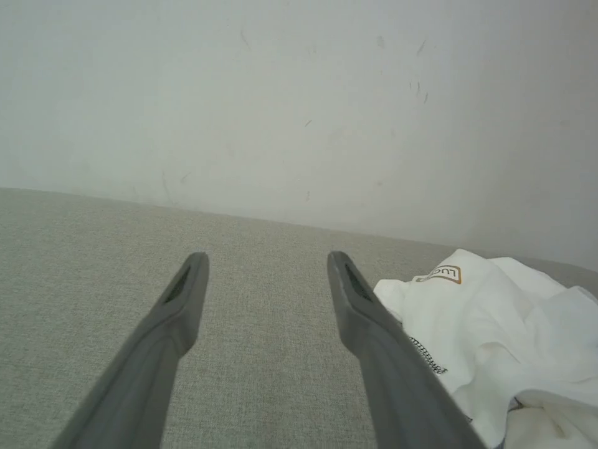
depth of the surface at 12,373
1) 8.4 cm 2) 17.4 cm
2)
depth of the surface at 571,164
1) 27.2 cm 2) 57.6 cm
2)
depth of the surface at 174,151
1) 93.0 cm 2) 51.7 cm 3) 15.9 cm 4) 28.7 cm
2)
depth of the surface at 216,380
1) 19.9 cm 2) 10.5 cm 3) 5.6 cm 4) 37.5 cm
1)
